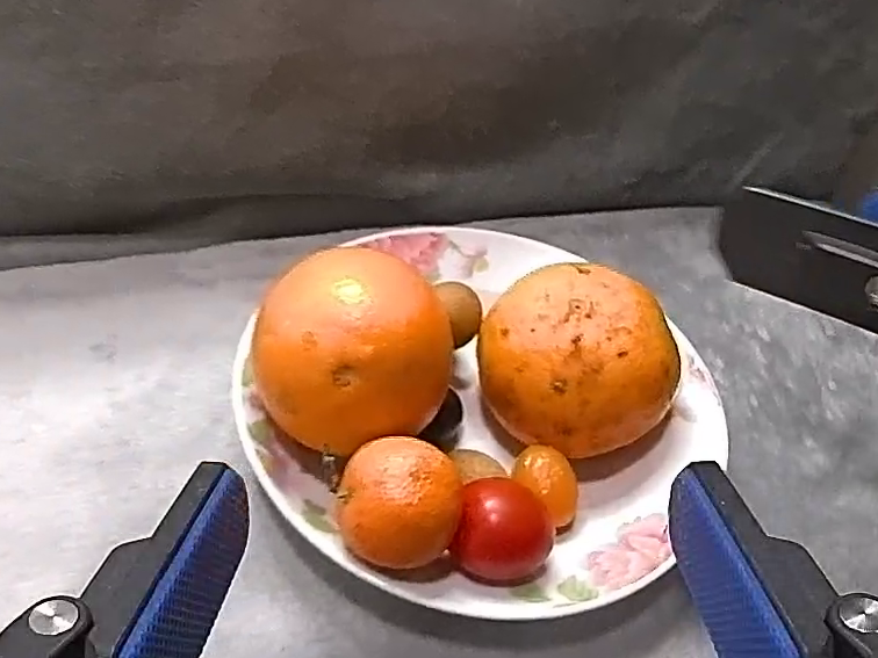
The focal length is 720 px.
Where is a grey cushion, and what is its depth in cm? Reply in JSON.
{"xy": [198, 13], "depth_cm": 25.3}
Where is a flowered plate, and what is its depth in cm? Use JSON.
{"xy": [618, 547], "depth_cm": 21.6}
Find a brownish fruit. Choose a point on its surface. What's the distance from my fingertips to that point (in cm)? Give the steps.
Where the fingertips would meet: pixel (458, 469), depth ≈ 13.1 cm
Brownish fruit: pixel (578, 353), depth ≈ 23.4 cm
Ahead = object depth − fingertip depth = 23.4 − 13.1 = 10.3 cm
Right of the fingertips ≈ 4.0 cm
Down from the fingertips ≈ -1.2 cm
Straight-line distance = √(ahead² + right² + down²) = √(10.3² + 4.0² + (-1.2)²) = 11.1 cm
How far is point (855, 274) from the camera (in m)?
0.106
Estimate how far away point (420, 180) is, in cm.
35.4
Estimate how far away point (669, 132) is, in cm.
39.6
